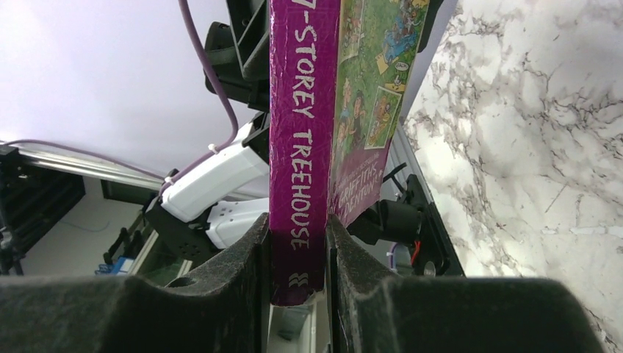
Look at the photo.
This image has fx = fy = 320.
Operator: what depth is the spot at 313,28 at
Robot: About 9.7 centimetres.
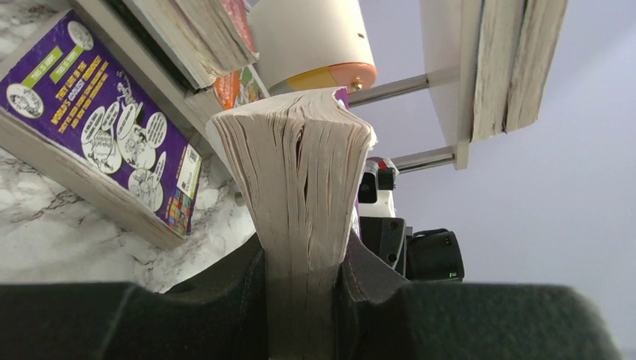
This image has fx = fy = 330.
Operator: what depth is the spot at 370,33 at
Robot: About 86.2 centimetres.
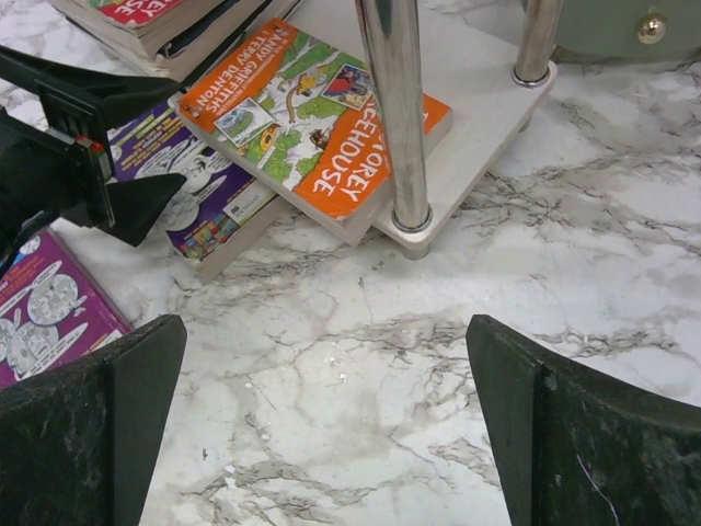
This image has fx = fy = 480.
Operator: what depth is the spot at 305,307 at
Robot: About 42.2 centimetres.
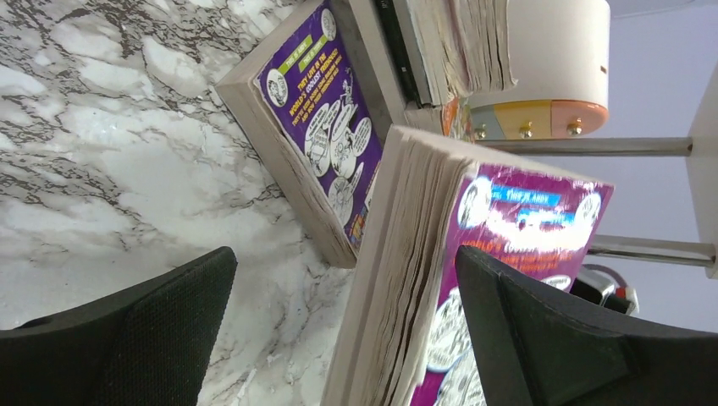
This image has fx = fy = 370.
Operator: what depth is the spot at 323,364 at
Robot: About 35.3 centimetres.
